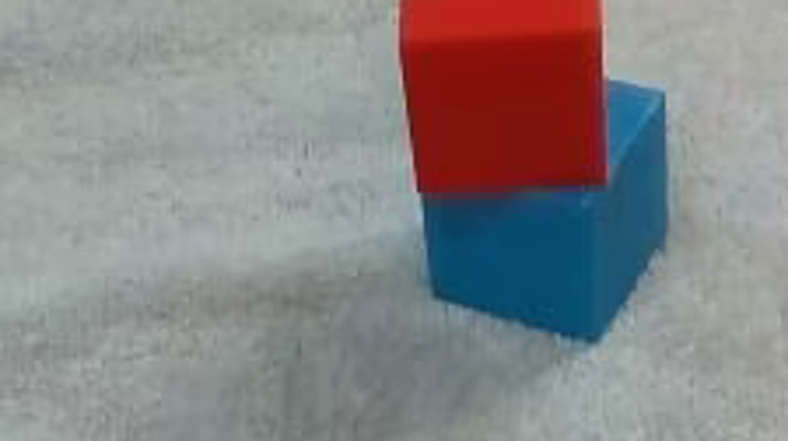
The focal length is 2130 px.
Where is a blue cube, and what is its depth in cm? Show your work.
Location: (534, 257)
Edges: (459, 303), (667, 167)
Span in pixels = sqrt((667 - 459)^2 + (303 - 167)^2) = 249 px
Real span: about 5.3 cm
Depth = focal length * real span / span in pixels = 2130 * 5.3 / 249 = 45.3 cm
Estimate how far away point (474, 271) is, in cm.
45.0
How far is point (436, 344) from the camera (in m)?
0.452
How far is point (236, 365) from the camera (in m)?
0.453
